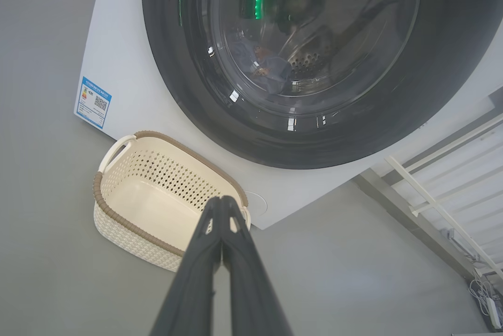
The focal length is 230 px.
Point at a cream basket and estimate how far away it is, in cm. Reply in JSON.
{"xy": [155, 185], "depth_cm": 54.5}
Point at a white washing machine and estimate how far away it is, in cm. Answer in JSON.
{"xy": [257, 57], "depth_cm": 38.2}
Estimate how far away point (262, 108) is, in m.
0.415
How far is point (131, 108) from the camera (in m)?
0.463
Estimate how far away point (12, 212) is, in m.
0.358
